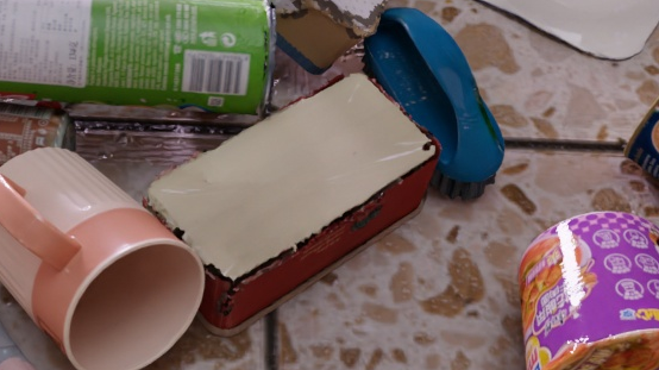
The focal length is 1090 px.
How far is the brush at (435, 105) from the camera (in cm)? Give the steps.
Edges: (384, 11), (488, 185)
Actual span across the view ≈ 12.8 cm
Span in pixels = √((488 - 384)² + (185 - 11)²) = 203 px
Distance from the camera = focal length · actual span / span in pixels = 1090 · 12.8 / 203 = 68.7 cm
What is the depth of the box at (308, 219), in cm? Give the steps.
Edges: (199, 257), (427, 132)
Actual span across the view ≈ 15.0 cm
Span in pixels = √((427 - 199)² + (257 - 132)²) = 260 px
Distance from the camera = focal length · actual span / span in pixels = 1090 · 15.0 / 260 = 62.9 cm
